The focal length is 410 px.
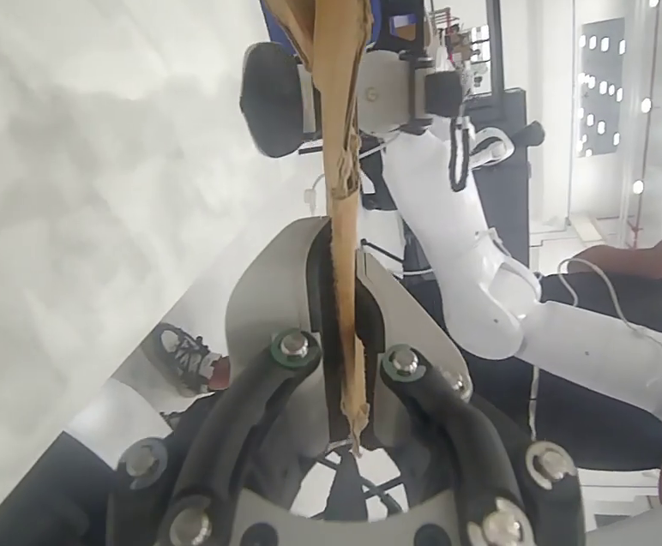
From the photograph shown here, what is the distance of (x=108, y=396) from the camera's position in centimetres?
68.3

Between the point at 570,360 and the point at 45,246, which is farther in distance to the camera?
the point at 570,360

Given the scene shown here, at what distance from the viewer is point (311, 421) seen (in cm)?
9.4

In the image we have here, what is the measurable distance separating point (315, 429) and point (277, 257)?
0.168ft

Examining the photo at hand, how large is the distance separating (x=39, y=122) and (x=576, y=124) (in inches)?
289.85

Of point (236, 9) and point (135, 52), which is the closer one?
point (135, 52)

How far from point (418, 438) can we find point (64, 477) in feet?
2.529

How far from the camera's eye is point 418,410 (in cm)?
8.2

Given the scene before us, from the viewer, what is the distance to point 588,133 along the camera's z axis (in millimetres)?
6038

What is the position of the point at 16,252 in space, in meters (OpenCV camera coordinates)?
(-0.171, -0.011, 0.223)

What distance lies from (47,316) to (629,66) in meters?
7.661

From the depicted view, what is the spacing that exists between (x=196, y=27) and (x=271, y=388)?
1.362 ft

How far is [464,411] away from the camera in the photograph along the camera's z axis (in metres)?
0.078

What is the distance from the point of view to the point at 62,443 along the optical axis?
0.612 metres

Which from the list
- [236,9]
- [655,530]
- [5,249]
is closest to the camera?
[5,249]

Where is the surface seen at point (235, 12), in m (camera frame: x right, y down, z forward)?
(-0.109, -0.296, 0.454)

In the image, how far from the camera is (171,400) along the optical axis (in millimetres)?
1263

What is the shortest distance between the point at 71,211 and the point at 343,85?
0.227 metres

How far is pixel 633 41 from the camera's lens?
546.3 cm

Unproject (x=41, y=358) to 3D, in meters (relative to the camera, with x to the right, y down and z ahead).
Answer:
(-0.162, 0.048, 0.233)

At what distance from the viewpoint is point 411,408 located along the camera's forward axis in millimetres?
84

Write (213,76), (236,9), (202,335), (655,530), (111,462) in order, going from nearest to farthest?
1. (655,530)
2. (213,76)
3. (236,9)
4. (111,462)
5. (202,335)

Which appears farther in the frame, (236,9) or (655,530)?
(236,9)
